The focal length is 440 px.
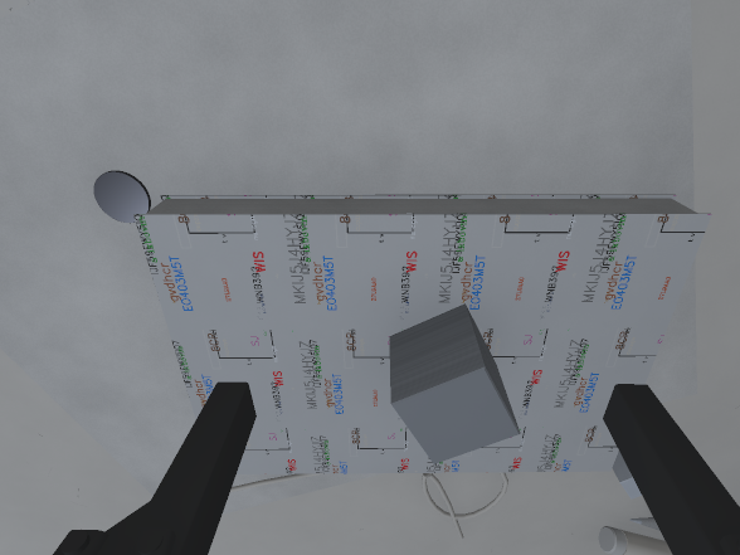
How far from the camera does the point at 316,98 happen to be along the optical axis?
7.19 inches

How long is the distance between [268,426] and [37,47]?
192 mm

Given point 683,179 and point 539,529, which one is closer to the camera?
point 683,179

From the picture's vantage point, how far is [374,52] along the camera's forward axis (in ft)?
0.571

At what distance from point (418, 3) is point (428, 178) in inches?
2.57

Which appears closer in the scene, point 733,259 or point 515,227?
point 515,227

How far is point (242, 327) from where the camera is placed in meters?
0.206

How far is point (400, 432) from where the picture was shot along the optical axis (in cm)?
23.6

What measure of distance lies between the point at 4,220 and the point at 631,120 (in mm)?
283

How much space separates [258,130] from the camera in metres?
0.189

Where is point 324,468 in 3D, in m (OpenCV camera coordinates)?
(-0.026, 0.111, 0.252)

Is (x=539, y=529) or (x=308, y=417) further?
(x=539, y=529)

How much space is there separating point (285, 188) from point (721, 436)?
1.013ft

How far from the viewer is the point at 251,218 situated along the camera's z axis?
0.180 meters

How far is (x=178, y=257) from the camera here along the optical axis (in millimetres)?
189

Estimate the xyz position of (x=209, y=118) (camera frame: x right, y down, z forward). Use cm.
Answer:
(-6.6, -6.5, 18.8)

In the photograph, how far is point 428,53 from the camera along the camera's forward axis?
173 mm
